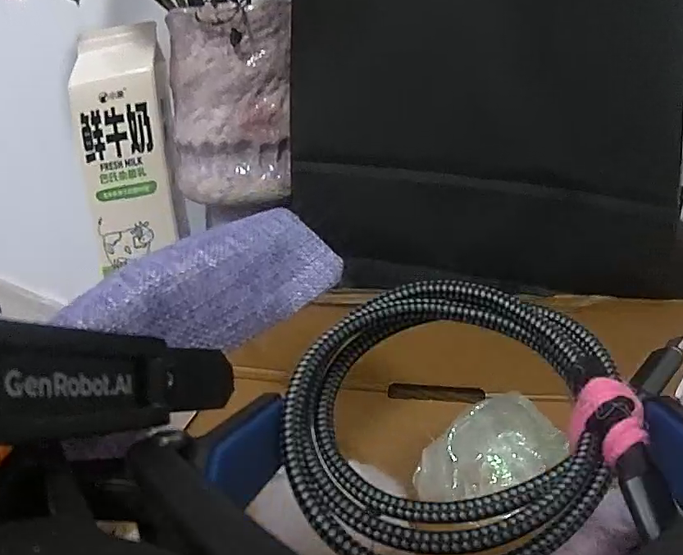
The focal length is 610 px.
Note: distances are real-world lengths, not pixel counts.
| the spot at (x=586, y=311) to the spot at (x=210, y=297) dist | 21 cm |
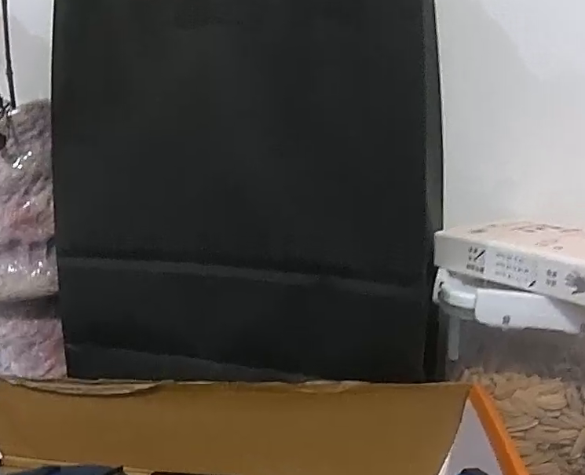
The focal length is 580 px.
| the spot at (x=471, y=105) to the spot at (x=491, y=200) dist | 7 cm |
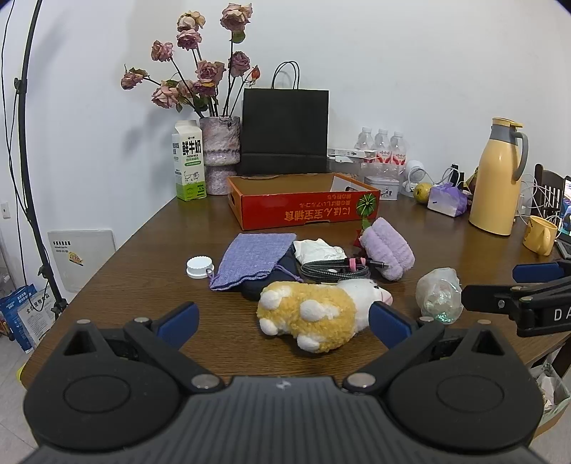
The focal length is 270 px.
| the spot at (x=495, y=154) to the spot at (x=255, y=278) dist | 67 cm |
